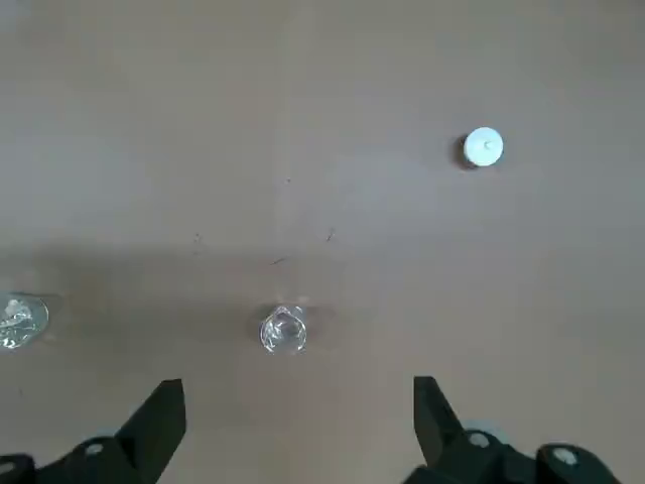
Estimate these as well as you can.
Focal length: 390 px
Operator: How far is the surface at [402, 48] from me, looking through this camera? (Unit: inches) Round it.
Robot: 22 inches
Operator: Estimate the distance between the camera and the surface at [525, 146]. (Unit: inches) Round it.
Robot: 22 inches
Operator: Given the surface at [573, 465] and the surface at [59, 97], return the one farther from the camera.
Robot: The surface at [59, 97]
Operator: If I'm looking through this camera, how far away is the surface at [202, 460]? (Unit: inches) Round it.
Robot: 23 inches
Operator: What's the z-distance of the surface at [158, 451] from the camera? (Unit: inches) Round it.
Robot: 5 inches
